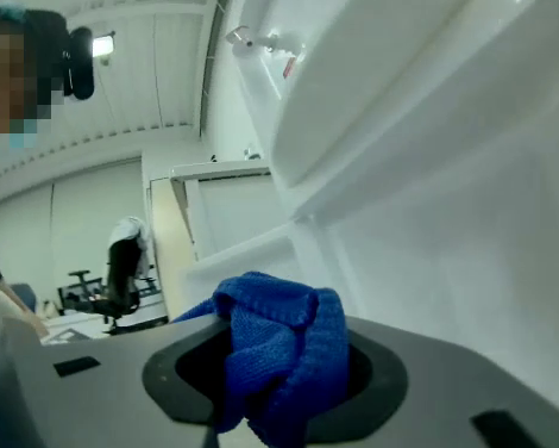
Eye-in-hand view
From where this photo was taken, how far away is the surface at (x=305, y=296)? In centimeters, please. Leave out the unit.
8.3

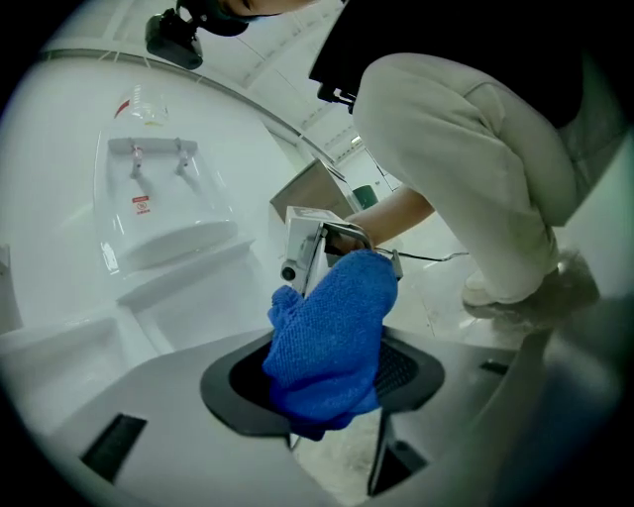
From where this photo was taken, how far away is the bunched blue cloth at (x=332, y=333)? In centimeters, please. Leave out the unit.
6.3

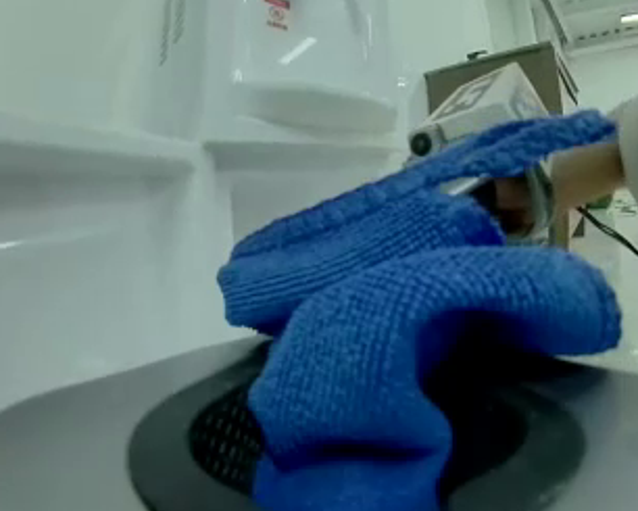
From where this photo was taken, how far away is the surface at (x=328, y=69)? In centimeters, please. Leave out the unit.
34.5

